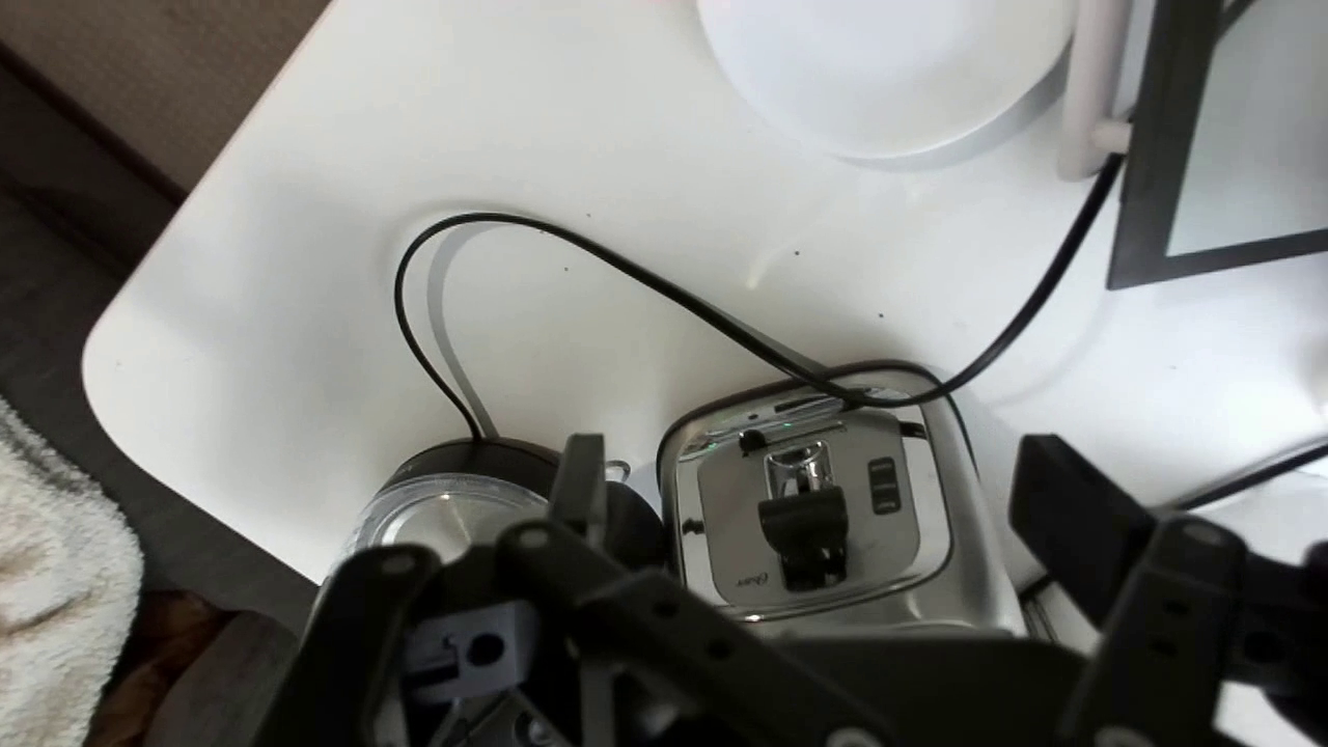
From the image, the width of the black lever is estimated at three centimetres.
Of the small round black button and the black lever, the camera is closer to the black lever.
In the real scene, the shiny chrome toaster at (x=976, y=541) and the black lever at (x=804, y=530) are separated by seven centimetres, point to point.
